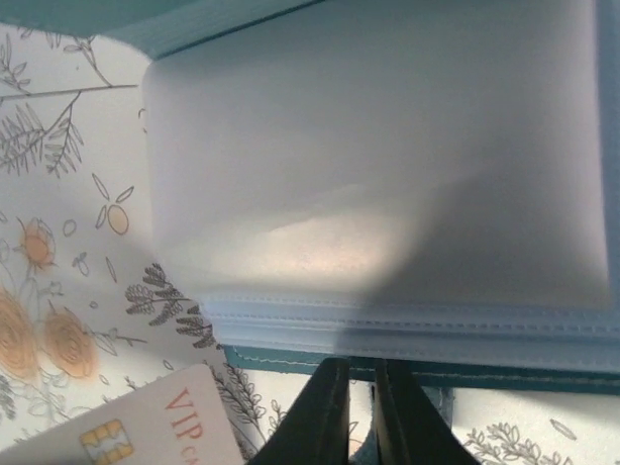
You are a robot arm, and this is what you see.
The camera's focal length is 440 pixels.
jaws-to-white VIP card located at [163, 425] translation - left: 0.052 m, then down: 0.022 m, then forward: 0.005 m
